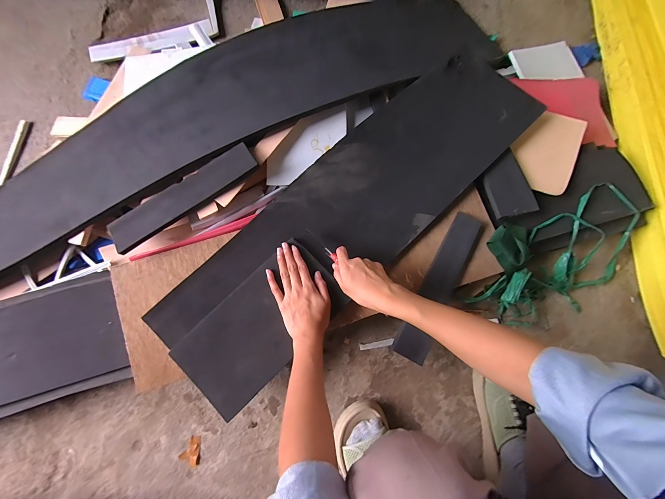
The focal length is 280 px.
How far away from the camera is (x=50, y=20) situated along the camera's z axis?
69.0 cm

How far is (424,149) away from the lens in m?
0.57

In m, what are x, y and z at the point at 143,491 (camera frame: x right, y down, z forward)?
(-0.333, 0.427, 0.500)

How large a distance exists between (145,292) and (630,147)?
1.03 meters

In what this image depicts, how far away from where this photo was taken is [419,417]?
54.8 centimetres

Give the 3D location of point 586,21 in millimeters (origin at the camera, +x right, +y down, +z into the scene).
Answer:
(685, -615, 766)

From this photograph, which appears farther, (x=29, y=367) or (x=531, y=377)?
(x=29, y=367)

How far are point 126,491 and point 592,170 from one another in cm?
106.5

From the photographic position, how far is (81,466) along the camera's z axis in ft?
1.66

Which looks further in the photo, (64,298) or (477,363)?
(64,298)

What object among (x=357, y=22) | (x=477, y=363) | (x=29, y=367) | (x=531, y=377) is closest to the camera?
(x=531, y=377)

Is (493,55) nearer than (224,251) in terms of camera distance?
No

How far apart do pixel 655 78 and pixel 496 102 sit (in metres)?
0.34

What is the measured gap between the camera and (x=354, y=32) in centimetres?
61.4

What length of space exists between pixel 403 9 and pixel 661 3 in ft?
1.70

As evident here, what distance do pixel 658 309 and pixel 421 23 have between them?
796 millimetres

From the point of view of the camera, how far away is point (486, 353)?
32.4 cm

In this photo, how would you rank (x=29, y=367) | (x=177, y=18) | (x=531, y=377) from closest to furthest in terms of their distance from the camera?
(x=531, y=377) < (x=29, y=367) < (x=177, y=18)

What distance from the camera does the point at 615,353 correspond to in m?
0.57

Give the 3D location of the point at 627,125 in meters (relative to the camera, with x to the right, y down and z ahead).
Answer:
(0.665, -0.279, 0.639)

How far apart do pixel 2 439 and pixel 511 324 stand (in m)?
0.98

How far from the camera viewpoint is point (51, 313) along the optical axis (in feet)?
1.65

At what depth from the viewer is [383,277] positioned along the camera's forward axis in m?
0.43
